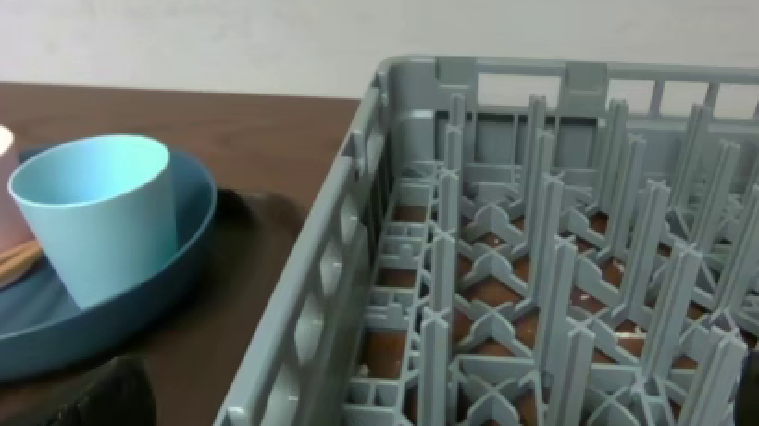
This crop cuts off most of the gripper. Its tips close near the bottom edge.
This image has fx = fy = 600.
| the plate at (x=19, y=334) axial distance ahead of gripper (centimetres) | 14.4 |
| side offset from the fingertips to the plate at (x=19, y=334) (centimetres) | 18.7 to the left |
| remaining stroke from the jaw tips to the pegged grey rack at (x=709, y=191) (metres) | 0.281 |
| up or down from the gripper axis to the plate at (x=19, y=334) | down |
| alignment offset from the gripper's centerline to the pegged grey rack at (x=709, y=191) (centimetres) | 17.8 to the right; 9.3 down |
